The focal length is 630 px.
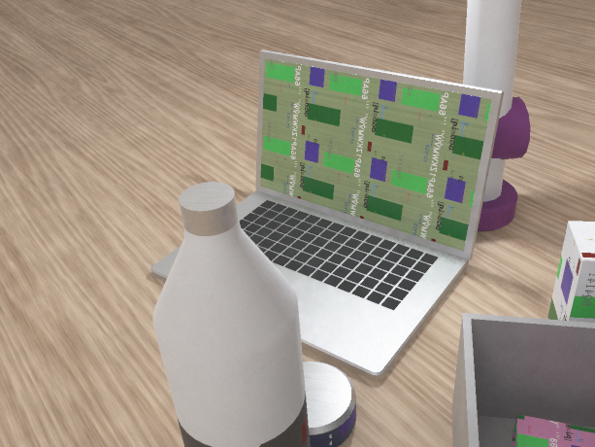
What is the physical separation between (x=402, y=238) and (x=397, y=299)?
0.118 metres

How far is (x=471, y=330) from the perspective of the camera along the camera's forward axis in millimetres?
506

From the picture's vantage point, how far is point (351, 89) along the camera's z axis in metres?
0.777

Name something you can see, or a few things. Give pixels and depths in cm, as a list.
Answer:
- laptop (365,198): 81.5 cm
- bottle (230,338): 34.1 cm

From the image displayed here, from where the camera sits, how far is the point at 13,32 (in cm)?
176.5

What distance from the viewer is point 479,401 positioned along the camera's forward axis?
0.570 metres

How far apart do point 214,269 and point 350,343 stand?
34.6 centimetres

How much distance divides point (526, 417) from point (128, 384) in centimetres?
38.2

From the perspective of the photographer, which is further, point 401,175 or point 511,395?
point 401,175

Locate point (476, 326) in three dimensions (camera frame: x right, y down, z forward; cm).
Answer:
(14.7, 8.4, 52.1)

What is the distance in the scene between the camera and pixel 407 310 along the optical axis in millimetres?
689

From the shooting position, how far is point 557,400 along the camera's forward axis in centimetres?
55.2

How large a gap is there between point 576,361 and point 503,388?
6.6cm

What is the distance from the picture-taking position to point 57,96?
4.350 ft

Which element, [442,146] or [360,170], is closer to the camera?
[442,146]

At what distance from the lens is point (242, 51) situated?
1.490 meters

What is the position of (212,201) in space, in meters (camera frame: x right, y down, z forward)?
(-0.045, -0.012, 0.329)
